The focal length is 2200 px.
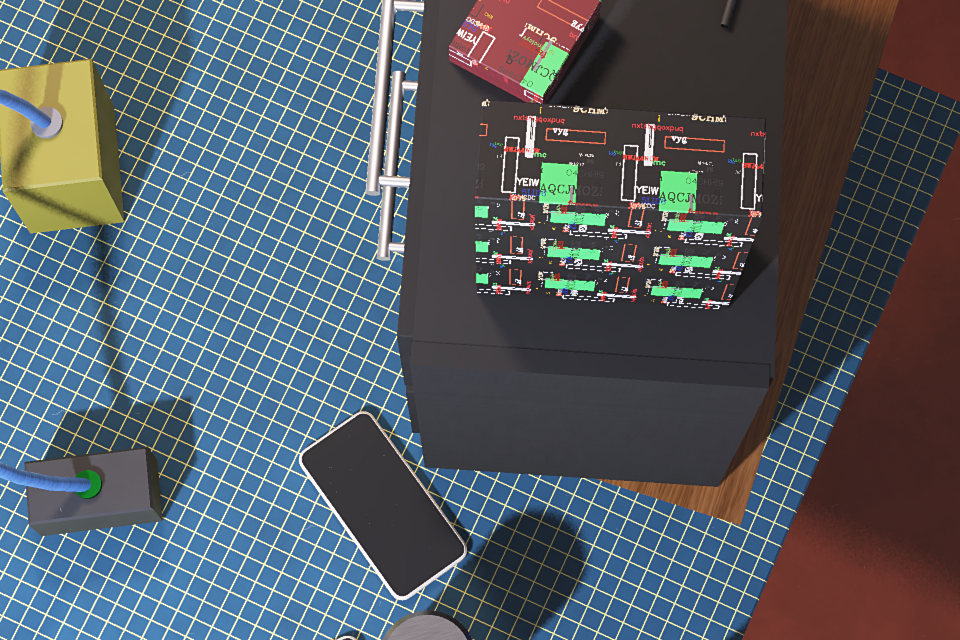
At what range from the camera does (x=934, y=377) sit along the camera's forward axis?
8.817ft

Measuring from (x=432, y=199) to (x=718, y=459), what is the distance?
34.3 centimetres

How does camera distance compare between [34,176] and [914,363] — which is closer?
[34,176]

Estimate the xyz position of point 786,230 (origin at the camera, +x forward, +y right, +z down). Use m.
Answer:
(1.842, 0.257, -0.075)

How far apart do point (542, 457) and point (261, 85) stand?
420 millimetres

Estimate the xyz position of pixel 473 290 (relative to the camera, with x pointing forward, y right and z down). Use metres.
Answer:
(1.477, -0.004, -0.020)

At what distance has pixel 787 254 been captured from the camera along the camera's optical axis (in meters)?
1.837

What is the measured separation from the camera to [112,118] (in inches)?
72.89

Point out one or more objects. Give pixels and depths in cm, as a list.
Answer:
- phone [383, 505]: 177.4 cm

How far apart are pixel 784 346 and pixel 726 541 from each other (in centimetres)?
17.1

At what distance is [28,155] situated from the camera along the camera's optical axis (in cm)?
174.4

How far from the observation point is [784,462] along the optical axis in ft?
5.872

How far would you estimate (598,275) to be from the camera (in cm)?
141.7

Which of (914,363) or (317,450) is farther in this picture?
(914,363)

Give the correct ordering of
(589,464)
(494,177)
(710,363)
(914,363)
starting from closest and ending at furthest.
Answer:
(494,177)
(710,363)
(589,464)
(914,363)

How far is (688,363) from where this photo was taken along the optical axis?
57.57 inches

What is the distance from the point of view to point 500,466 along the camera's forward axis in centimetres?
176.5

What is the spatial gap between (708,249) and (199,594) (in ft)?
2.014
